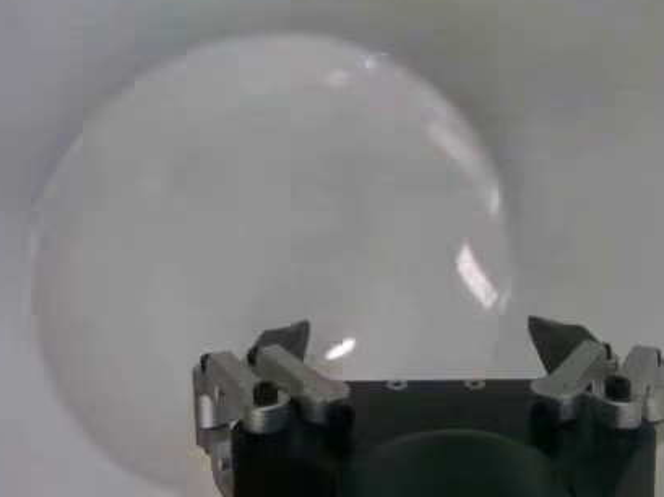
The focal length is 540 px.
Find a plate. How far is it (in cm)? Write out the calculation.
Location: (249, 226)
Endpoints: (36, 313), (489, 162)
Size in pixels = √((489 - 36)² + (313 - 162)²) = 478 px
Physical size ≈ 30.3 cm
Depth = focal length × physical size / size in pixels = 540 × 30.3 / 478 = 34.2 cm
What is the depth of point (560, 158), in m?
0.426
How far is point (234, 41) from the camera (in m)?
0.329
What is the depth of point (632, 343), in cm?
46.5
